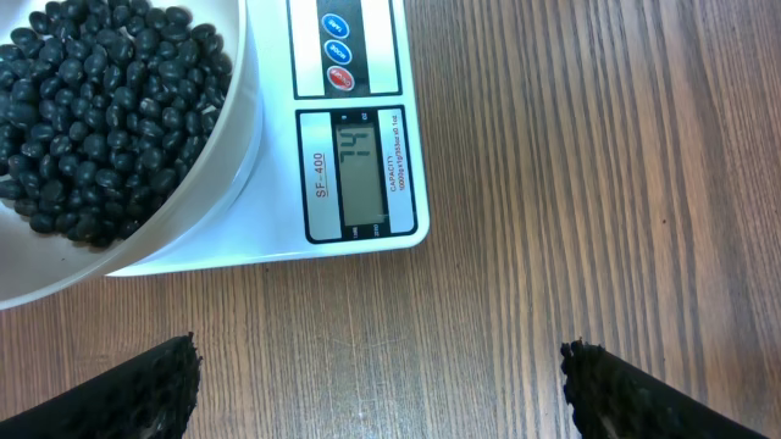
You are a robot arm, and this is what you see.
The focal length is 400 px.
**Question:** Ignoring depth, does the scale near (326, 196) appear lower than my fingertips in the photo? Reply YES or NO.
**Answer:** NO

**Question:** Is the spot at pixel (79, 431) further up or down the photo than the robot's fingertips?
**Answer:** Down

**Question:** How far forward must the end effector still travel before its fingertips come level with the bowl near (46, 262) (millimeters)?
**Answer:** 64 mm

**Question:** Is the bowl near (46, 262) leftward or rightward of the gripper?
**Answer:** Left

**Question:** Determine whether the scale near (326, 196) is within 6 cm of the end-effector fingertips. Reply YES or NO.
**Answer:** NO

